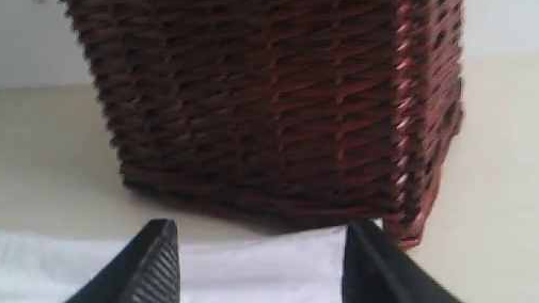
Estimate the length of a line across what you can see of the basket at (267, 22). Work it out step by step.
Real span ≈ 29.7 cm
Edges: (88, 61), (458, 61)
Apparent span = 458 - 88 = 370 px
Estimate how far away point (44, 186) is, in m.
0.535
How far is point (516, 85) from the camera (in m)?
0.564
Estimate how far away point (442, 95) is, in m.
0.396
